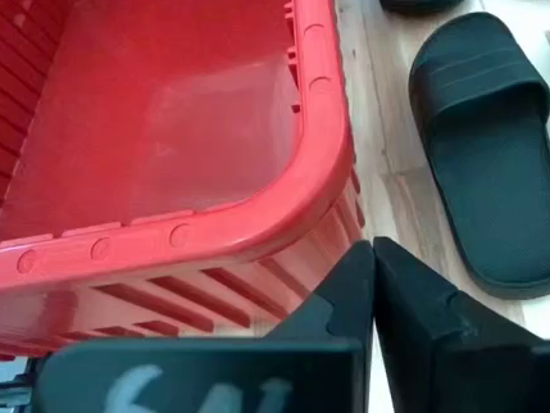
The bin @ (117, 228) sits 10.2 cm from the gripper's fingertips.
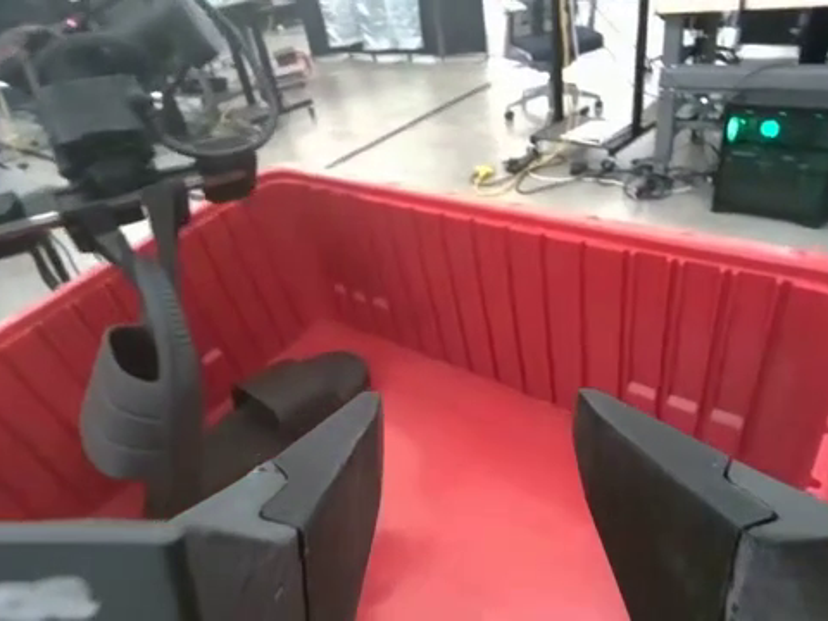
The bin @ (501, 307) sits 39.2 cm from the gripper's fingertips.
